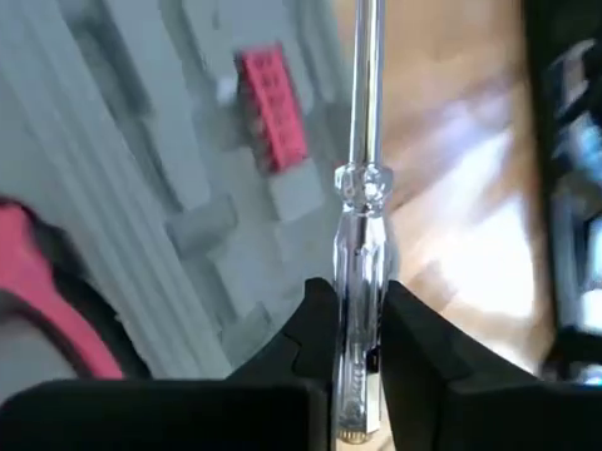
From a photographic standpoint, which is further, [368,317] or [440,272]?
[440,272]

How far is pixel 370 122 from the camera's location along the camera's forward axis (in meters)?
0.098

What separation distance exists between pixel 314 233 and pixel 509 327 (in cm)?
30.3

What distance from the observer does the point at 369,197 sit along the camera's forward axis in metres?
0.090

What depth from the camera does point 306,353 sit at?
6.4 cm

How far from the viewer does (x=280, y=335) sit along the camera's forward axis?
0.234 ft

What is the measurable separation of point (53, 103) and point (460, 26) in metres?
0.303

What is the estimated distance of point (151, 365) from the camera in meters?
0.141

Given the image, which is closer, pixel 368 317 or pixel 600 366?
pixel 368 317

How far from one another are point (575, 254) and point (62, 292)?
0.504 metres

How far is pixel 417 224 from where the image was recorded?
281mm

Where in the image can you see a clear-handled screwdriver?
(359, 188)

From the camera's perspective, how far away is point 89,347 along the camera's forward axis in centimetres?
12.7

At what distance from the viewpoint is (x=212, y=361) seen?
16.0 cm

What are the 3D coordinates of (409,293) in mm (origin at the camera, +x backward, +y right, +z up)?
(-91, 25, -15)

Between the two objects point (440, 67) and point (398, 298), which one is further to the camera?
point (440, 67)

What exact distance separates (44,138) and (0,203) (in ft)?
0.071

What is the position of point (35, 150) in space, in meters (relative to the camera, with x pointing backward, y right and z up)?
(-0.115, -0.075, 0.021)
